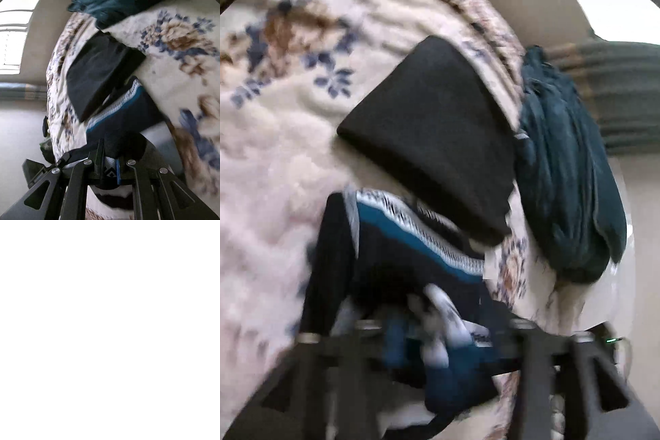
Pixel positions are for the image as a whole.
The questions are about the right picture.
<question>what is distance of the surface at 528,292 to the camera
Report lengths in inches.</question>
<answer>About 20 inches.</answer>
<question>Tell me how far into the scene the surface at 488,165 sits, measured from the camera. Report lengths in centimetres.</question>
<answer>Close to 31 centimetres.</answer>
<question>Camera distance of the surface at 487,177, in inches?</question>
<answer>12 inches, roughly.</answer>
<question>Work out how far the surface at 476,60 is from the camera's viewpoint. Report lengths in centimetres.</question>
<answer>Approximately 35 centimetres.</answer>
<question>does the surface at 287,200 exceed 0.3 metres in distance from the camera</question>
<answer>No.</answer>
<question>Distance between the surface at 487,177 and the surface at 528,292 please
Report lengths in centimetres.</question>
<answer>Estimated: 38 centimetres.</answer>
